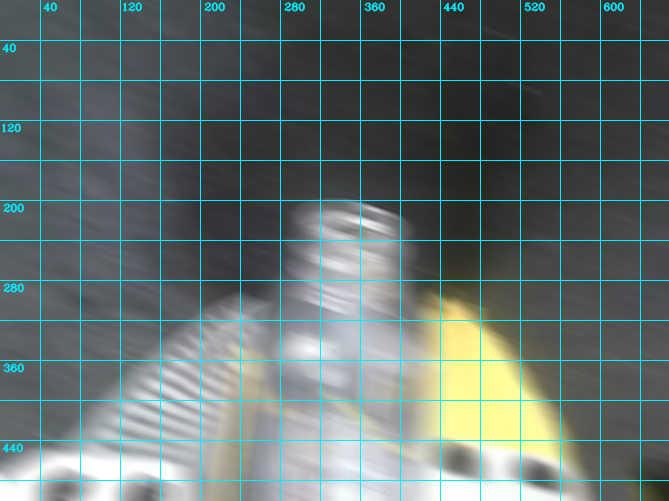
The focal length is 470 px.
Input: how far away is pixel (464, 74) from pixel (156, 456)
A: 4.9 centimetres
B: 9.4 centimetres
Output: B: 9.4 centimetres
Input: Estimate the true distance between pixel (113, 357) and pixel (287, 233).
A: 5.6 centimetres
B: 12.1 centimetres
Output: A: 5.6 centimetres
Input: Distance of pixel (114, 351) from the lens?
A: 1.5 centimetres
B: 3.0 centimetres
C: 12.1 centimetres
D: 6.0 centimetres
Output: C: 12.1 centimetres
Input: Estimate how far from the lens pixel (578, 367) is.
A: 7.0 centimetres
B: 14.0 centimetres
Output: B: 14.0 centimetres
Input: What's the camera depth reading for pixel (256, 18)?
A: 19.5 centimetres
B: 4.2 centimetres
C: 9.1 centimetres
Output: C: 9.1 centimetres
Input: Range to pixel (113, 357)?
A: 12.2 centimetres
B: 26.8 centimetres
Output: A: 12.2 centimetres
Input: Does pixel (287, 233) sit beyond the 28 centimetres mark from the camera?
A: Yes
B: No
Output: B: No
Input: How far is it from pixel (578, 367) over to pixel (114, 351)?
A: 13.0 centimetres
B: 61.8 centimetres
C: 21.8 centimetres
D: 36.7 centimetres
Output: A: 13.0 centimetres
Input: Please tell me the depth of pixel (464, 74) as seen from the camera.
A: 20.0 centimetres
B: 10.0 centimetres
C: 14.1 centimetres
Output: B: 10.0 centimetres
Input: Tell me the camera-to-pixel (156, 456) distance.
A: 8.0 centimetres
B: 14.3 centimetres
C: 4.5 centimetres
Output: A: 8.0 centimetres
